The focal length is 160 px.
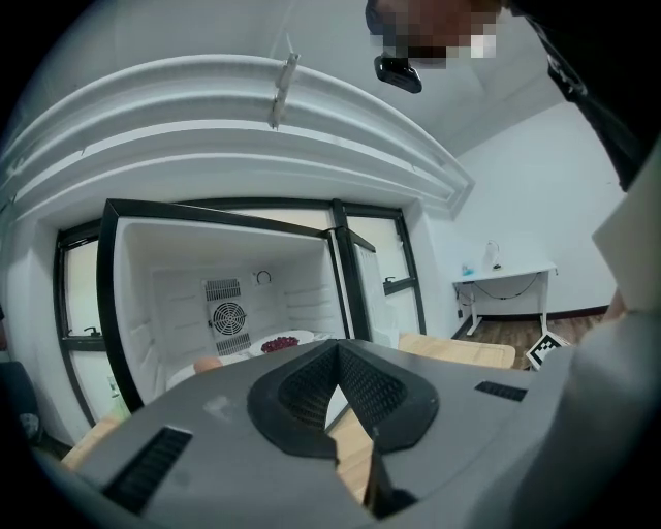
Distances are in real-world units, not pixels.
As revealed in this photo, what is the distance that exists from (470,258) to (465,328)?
1.024 meters

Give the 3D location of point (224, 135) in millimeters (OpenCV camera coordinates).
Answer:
(-630, -750, 642)

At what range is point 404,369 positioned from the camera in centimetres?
6.5

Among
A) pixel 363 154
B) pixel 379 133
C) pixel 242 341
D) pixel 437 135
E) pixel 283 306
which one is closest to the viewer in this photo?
pixel 242 341

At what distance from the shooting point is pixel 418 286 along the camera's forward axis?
5.593 ft

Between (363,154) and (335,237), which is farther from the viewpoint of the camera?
(363,154)

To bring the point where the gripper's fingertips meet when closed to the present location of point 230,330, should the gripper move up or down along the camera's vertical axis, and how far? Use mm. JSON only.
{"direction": "down", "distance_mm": 107}

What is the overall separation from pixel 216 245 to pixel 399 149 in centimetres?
138.7

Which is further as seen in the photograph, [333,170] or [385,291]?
[385,291]

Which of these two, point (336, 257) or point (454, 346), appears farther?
point (454, 346)

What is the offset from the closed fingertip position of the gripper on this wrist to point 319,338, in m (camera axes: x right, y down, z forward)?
(-0.041, 0.126, 0.250)

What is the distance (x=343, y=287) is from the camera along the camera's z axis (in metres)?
0.377

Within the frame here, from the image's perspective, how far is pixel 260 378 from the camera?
60 mm

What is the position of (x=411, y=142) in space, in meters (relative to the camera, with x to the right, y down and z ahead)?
(0.645, -1.014, 1.013)

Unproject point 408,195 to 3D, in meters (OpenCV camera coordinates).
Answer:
(0.788, -0.725, 1.471)

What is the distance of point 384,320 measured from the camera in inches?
25.00

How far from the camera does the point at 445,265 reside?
1651 mm

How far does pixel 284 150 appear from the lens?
89.3 centimetres

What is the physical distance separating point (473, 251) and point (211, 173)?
2997 mm

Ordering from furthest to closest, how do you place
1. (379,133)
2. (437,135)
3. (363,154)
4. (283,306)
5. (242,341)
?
(437,135) > (363,154) > (379,133) > (283,306) > (242,341)

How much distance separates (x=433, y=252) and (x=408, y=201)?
0.631 meters

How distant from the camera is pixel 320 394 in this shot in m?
0.086

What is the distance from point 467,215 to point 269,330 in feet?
9.081

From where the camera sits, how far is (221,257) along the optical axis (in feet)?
0.975

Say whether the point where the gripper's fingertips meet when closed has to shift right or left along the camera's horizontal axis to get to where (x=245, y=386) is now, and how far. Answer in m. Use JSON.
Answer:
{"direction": "left", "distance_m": 0.046}

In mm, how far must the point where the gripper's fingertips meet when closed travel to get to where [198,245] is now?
255

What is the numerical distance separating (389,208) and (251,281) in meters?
1.695
